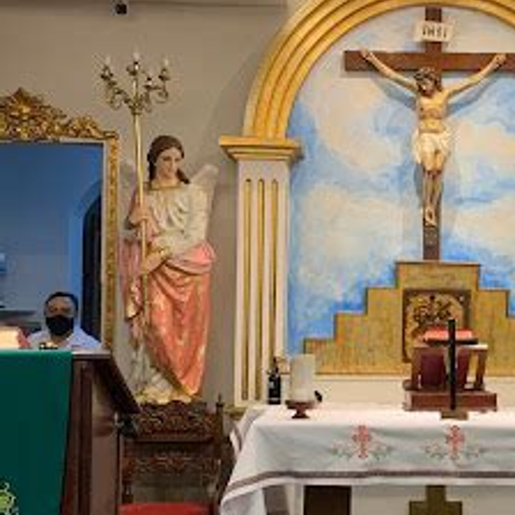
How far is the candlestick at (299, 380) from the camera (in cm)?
485.9
